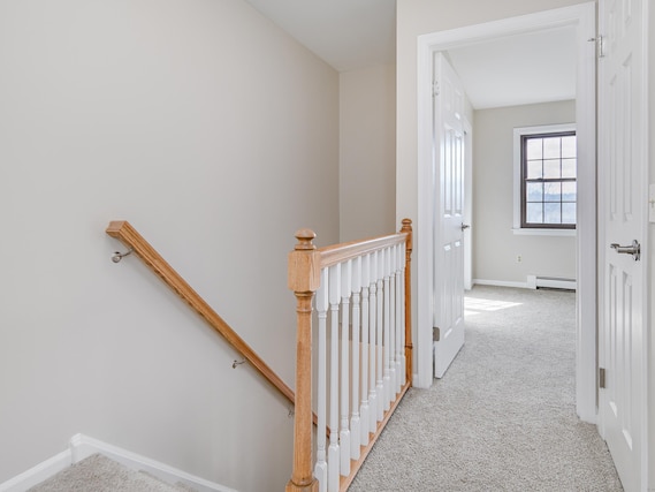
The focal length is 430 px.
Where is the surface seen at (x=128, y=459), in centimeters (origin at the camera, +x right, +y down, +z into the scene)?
(-87, 93, 184)

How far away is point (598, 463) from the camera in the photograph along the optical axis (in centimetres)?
180

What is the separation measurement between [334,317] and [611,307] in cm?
123

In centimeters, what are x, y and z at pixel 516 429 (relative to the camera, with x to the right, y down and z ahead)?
(92, 89, 209)

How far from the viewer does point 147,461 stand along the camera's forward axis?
76.4 inches

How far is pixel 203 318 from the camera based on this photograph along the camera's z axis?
2241 mm

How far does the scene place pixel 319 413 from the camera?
1483mm

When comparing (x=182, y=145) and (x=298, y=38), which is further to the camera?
(x=298, y=38)

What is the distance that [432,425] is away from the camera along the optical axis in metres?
2.12

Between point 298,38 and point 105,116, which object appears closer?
point 105,116

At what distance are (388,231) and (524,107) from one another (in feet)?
10.2

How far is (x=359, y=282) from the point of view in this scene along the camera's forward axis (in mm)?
1776

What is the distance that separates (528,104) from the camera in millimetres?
5579

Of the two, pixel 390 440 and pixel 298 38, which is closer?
pixel 390 440

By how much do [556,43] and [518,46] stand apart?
29 centimetres

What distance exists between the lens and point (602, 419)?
1.99 metres

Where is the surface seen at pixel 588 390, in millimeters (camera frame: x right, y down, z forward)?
(1306, 720, 2153)

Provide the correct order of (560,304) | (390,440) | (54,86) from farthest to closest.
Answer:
(560,304) → (390,440) → (54,86)

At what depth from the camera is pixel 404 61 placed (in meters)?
2.60

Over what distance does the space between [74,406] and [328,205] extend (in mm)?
2652

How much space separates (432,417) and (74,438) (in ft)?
5.36

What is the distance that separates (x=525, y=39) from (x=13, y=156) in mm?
3617

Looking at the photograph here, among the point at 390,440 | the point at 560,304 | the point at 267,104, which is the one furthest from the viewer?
the point at 560,304
